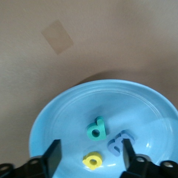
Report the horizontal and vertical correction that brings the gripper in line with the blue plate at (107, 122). 1.9 centimetres to the right, 1.8 centimetres up
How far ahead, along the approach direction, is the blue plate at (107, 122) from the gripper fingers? 2.5 centimetres
